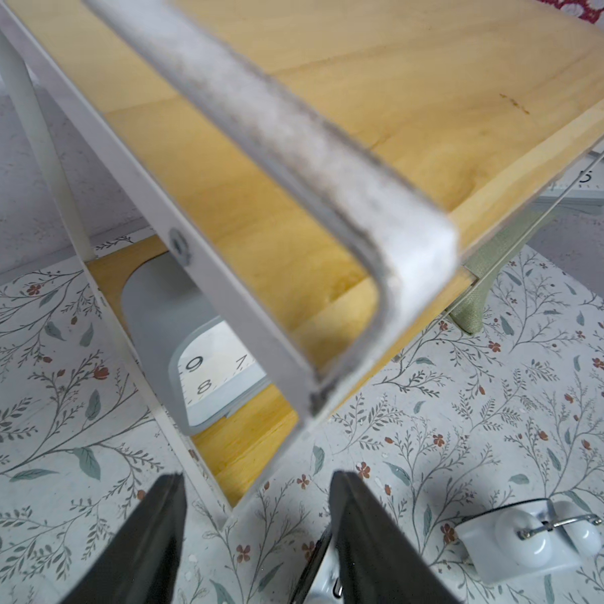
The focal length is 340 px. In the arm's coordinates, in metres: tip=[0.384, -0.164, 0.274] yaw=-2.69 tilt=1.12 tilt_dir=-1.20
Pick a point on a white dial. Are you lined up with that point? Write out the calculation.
White dial: pixel (214, 359)
Where the gripper would land if lowered straight down: (266, 489)
Error right in the picture ≈ -0.019 m
Error up in the picture ≈ 0.053 m
Picture right, in the arm's axes = (cos(yaw), sin(yaw)) = (cos(-2.69), sin(-2.69)) = (-0.900, -0.436)
Picture up, in the arm's axes = (-sin(yaw), cos(yaw)) = (0.436, -0.900)
Move = error right × picture right + error up × picture up = -0.019 × (-0.900, -0.436) + 0.053 × (0.436, -0.900) = (0.040, -0.039) m
New position = tip + move = (0.384, -0.164) + (0.040, -0.039) = (0.424, -0.203) m
Distance to move = √(0.040² + (-0.039)²) = 0.056 m
Lined up (within 0.02 m)? 0.056 ≥ 0.02, so no
